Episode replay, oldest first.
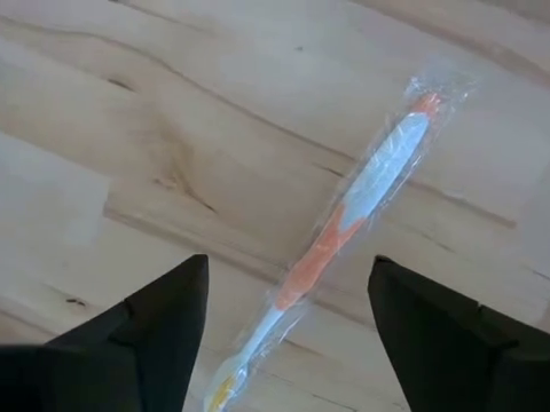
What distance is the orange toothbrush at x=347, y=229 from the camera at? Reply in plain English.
The orange toothbrush at x=347, y=229 is at a depth of 0.177 metres.
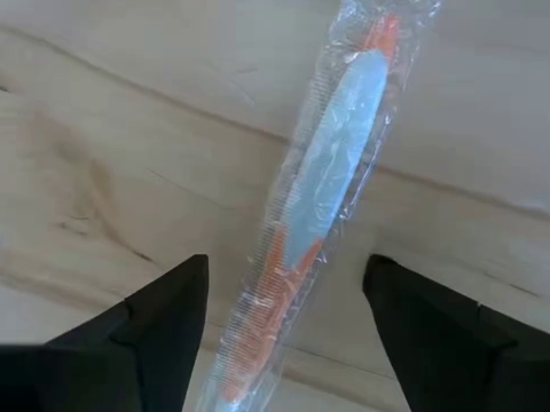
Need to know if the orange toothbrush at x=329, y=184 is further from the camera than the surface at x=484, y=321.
yep
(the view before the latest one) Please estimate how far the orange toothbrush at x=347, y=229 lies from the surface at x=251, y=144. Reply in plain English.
Straight-line distance, the orange toothbrush at x=347, y=229 to the surface at x=251, y=144: 0.060 metres.
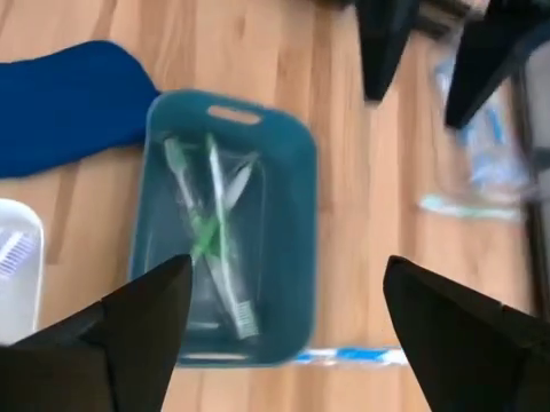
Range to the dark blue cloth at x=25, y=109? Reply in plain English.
From where the picture was taken, the dark blue cloth at x=25, y=109 is about 0.292 metres away.
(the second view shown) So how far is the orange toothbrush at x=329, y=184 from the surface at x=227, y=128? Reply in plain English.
The segment joining the orange toothbrush at x=329, y=184 and the surface at x=227, y=128 has a length of 0.031 metres.
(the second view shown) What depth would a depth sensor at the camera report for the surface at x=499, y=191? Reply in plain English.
The surface at x=499, y=191 sits 0.098 metres from the camera.
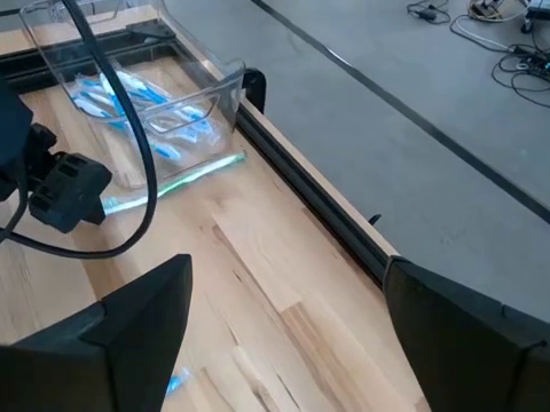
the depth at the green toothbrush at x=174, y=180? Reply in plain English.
The distance from the camera to the green toothbrush at x=174, y=180 comes out to 0.415 metres.
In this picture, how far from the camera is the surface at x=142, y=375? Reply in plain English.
The camera is separated from the surface at x=142, y=375 by 0.071 metres.
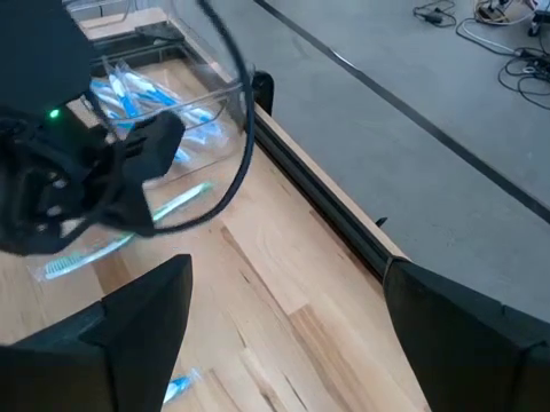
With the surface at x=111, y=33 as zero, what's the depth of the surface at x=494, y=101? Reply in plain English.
Measured from the camera, the surface at x=494, y=101 sits behind the surface at x=111, y=33 by 1.562 metres.
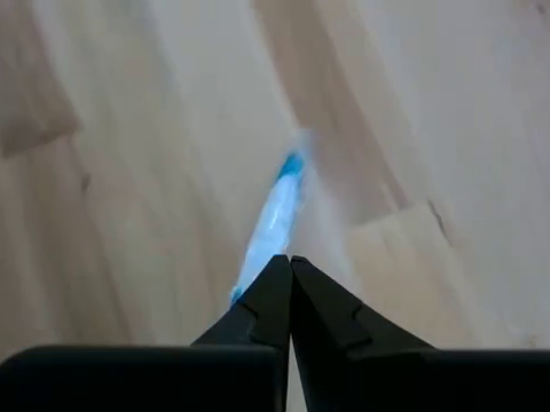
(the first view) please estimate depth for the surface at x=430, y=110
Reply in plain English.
The camera depth at the surface at x=430, y=110 is 0.166 metres.
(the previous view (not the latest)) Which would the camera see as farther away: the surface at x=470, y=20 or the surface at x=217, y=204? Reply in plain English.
Looking at the surface at x=470, y=20 and the surface at x=217, y=204, the one further back is the surface at x=470, y=20.
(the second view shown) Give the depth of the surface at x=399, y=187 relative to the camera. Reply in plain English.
Measured from the camera, the surface at x=399, y=187 is 0.100 metres away.
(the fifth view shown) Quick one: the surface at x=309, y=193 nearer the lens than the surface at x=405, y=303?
nope
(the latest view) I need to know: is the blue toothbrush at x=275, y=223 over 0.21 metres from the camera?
nope
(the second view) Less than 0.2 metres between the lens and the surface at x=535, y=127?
yep
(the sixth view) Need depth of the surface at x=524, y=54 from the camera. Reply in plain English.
Relative to the camera, the surface at x=524, y=54 sits at a depth of 0.161 metres.
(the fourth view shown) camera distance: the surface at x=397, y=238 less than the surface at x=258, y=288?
nope
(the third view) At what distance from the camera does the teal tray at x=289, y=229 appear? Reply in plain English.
From the lens, the teal tray at x=289, y=229 is about 0.341 metres away.
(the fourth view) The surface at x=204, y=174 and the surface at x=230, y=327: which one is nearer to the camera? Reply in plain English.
Depth-wise, of the surface at x=204, y=174 and the surface at x=230, y=327, the nearer is the surface at x=230, y=327.
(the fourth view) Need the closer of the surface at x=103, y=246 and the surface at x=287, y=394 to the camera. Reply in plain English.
From the camera's viewpoint, the closer of the surface at x=103, y=246 and the surface at x=287, y=394 is the surface at x=287, y=394.
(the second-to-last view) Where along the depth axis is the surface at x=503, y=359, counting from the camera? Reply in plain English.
In camera coordinates, the surface at x=503, y=359 has a depth of 0.064 metres.
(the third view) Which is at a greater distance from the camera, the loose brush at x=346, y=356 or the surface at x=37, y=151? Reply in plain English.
From the camera's viewpoint, the farther of the loose brush at x=346, y=356 and the surface at x=37, y=151 is the loose brush at x=346, y=356.
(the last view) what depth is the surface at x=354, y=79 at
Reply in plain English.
The range from the camera to the surface at x=354, y=79 is 0.162 metres.
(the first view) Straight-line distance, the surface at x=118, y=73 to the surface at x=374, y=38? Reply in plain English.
The distance separating the surface at x=118, y=73 and the surface at x=374, y=38 is roughly 0.118 metres.
